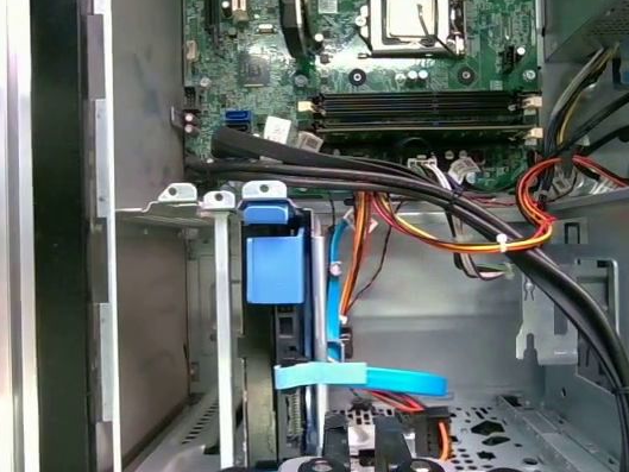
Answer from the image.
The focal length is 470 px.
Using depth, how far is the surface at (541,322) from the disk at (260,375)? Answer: 7.0 in
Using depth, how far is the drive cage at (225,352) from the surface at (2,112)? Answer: 11.5 in
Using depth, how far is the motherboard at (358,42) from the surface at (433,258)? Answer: 6.3 in
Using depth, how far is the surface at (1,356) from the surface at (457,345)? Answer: 13.2 in
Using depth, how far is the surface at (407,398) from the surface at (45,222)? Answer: 6.6 in
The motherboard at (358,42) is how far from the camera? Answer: 12.8 in
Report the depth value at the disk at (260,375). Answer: 7.4 in
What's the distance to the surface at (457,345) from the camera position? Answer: 13.0 in
